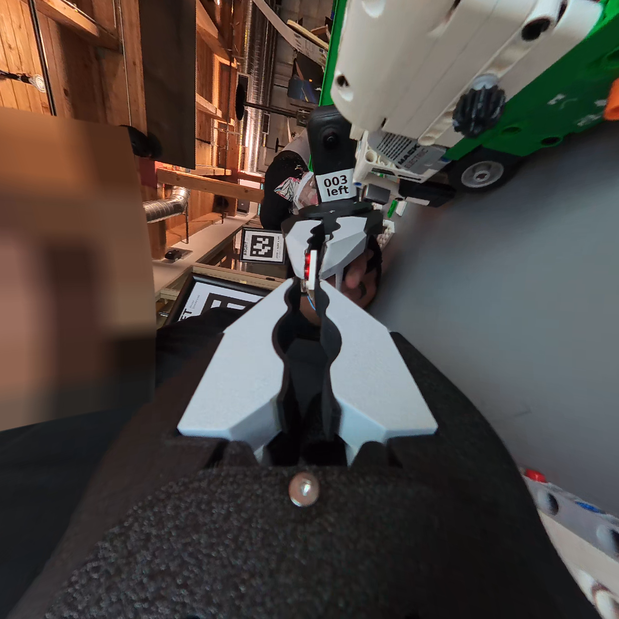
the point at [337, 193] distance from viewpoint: 27.5 centimeters.
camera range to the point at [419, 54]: 7.4 centimeters.
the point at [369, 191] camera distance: 16.1 centimeters.
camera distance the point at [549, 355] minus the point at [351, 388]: 2.5 centimeters.
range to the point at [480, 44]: 6.8 centimeters.
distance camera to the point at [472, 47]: 6.9 centimeters.
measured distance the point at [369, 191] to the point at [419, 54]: 8.6 centimeters.
